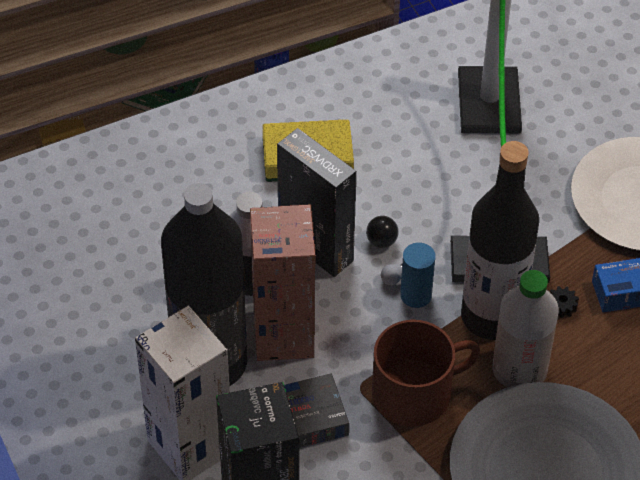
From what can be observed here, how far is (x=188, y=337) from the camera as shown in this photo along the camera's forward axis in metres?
2.017

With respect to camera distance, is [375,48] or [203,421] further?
[375,48]

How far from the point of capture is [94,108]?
344.5 cm

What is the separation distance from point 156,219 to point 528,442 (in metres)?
0.547

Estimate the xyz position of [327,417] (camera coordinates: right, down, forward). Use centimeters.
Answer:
(0.9, 20.1, 217.2)

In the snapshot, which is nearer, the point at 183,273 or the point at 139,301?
the point at 183,273

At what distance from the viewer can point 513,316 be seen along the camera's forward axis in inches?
83.93

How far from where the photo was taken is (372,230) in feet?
7.637

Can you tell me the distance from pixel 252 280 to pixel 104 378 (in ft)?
0.683

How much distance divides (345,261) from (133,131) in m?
0.348

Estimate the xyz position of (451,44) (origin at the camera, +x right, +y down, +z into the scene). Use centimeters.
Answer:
(17.6, -26.1, 256.2)

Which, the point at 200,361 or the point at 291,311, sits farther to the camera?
the point at 291,311

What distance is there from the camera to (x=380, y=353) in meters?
2.198

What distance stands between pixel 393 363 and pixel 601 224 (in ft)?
1.080

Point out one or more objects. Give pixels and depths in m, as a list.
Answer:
- gear [567, 300]: 2.287 m
- cylinder [417, 275]: 2.246 m

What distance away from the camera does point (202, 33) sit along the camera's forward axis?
3549mm

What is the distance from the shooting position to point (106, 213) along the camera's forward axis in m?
2.383

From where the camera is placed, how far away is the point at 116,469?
216.0cm
